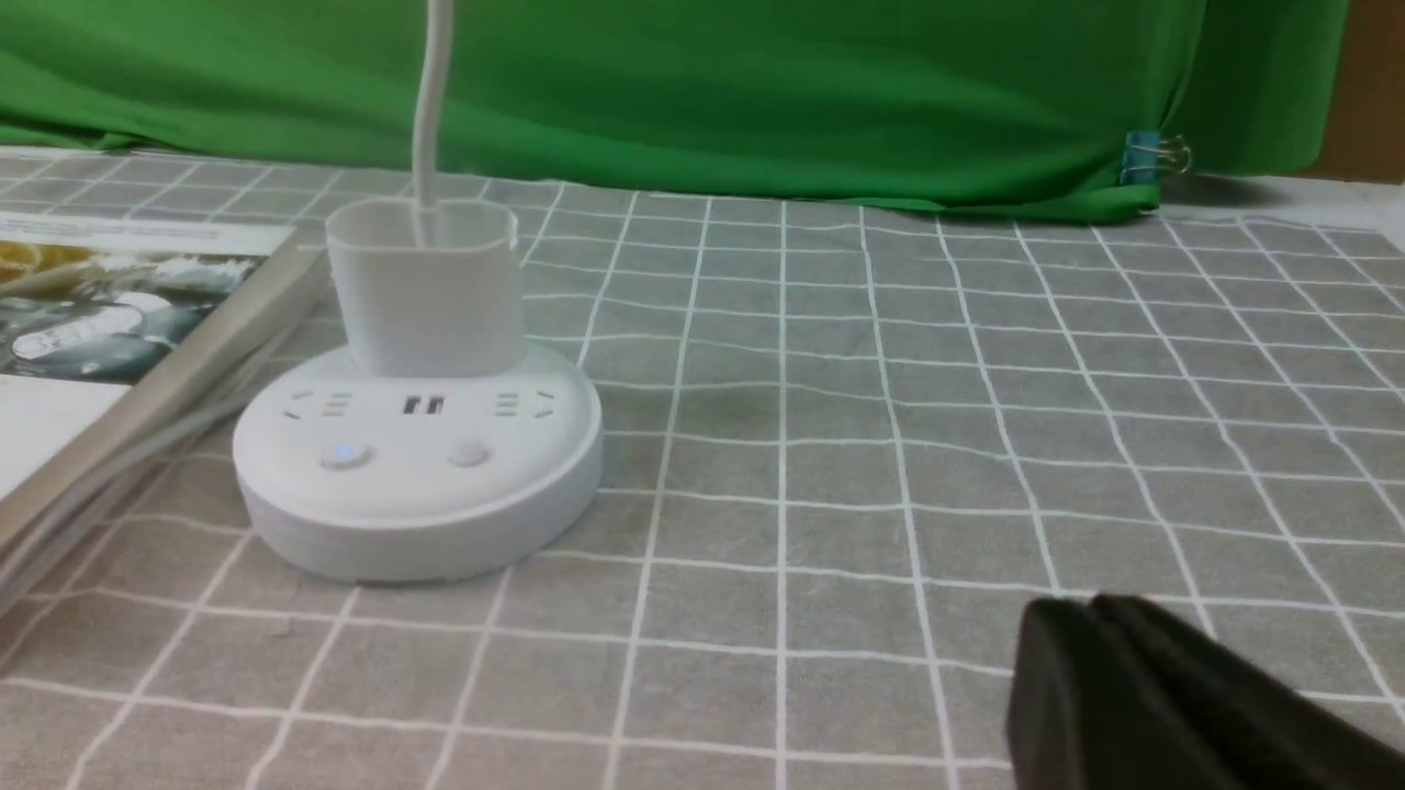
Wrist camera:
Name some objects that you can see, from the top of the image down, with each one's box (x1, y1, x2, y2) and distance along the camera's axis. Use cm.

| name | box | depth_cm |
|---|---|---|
| green cloth | [0, 0, 1346, 222] | 60.6 |
| binder clip | [1119, 131, 1193, 185] | 60.6 |
| white round device | [233, 343, 602, 583] | 34.1 |

